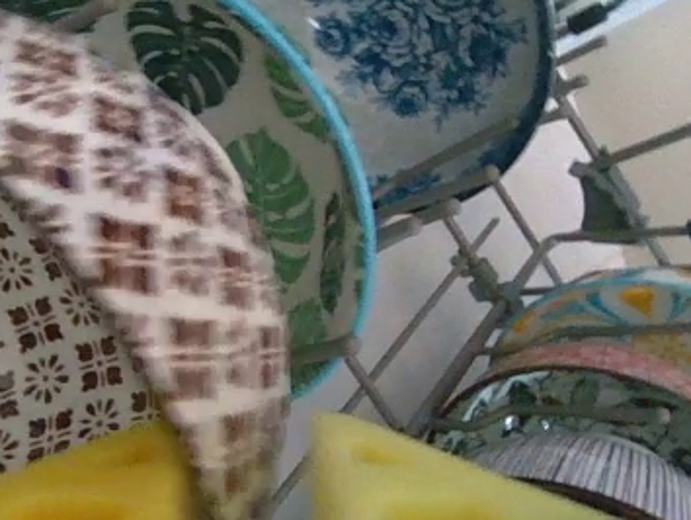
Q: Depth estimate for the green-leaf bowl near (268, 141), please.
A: ~8.0 inches
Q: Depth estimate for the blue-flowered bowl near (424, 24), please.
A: ~10.9 inches
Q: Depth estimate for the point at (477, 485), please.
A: ~3.1 inches
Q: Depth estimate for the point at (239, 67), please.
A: ~7.7 inches
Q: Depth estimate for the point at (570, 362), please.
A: ~10.5 inches
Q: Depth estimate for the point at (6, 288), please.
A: ~5.4 inches
